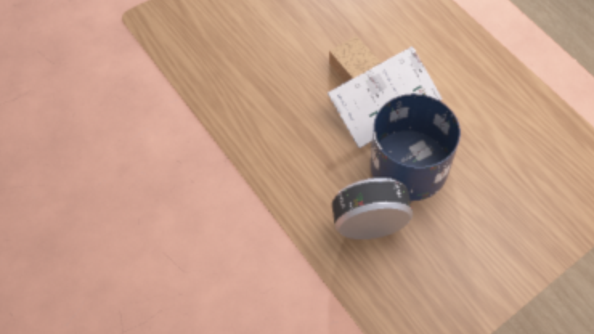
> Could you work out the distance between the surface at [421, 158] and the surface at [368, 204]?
About 0.146 m.
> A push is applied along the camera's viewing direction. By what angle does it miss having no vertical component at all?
About 61 degrees.
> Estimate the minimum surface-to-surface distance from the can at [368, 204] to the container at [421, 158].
About 0.009 m.
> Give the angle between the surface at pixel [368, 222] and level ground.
About 90 degrees.
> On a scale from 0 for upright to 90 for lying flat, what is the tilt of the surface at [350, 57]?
About 89 degrees.
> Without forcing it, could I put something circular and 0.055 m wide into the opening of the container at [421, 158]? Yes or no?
Yes.
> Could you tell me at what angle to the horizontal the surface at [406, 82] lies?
About 28 degrees.
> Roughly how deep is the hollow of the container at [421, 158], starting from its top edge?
About 0.077 m.
